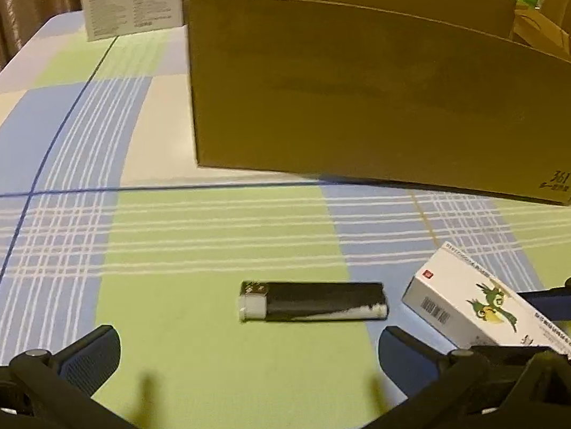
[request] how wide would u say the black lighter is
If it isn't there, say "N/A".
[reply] 21 millimetres
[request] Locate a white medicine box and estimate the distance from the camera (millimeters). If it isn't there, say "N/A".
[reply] (473, 304), 183 millimetres
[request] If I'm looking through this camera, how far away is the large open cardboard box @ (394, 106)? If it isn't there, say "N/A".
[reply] 232 millimetres
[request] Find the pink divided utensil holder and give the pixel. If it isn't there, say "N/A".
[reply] N/A
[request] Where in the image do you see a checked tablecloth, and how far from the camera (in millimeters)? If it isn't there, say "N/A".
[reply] (154, 241), 240 millimetres
